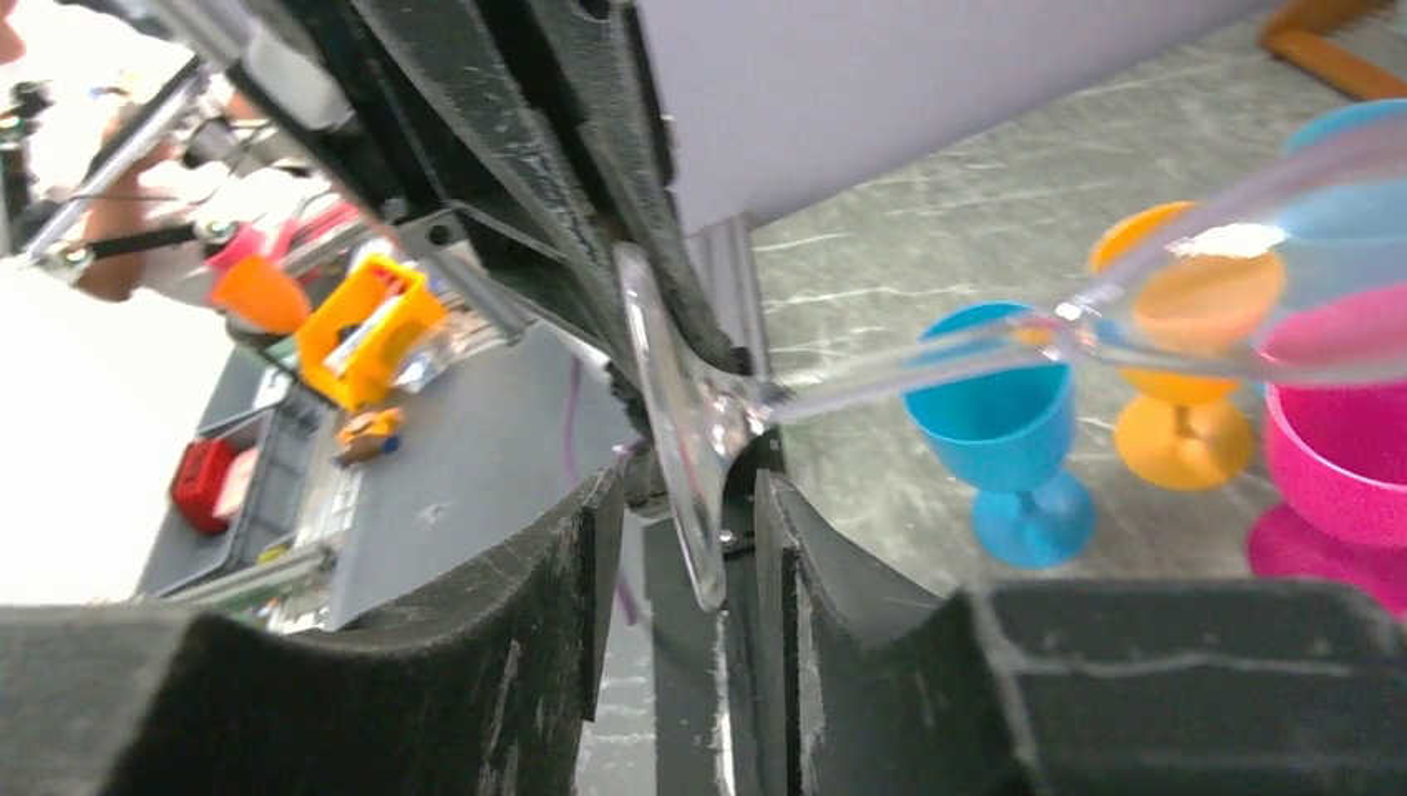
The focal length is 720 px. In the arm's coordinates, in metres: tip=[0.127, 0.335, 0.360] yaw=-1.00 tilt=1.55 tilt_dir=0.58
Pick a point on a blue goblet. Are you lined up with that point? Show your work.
Blue goblet: pixel (994, 418)
Where the gripper would land if it went straight down: (969, 791)
Error right in the image ≈ 0.065 m
Error up in the image ≈ 0.173 m
Image right, in the arm's axes = (cos(yaw), sin(yaw)) = (cos(-1.00), sin(-1.00)) = (0.540, -0.841)
Image up, in the arm's axes = (-sin(yaw), cos(yaw)) = (0.841, 0.540)
Move = error right × image right + error up × image up = 0.065 × (0.540, -0.841) + 0.173 × (0.841, 0.540) = (0.181, 0.039) m
Goal = tip + move = (0.127, 0.335) + (0.181, 0.039) = (0.308, 0.374) m
Length of the move = √(0.181² + 0.039²) = 0.185 m
Lined up (within 0.02 m)? 0.185 ≥ 0.02, so no
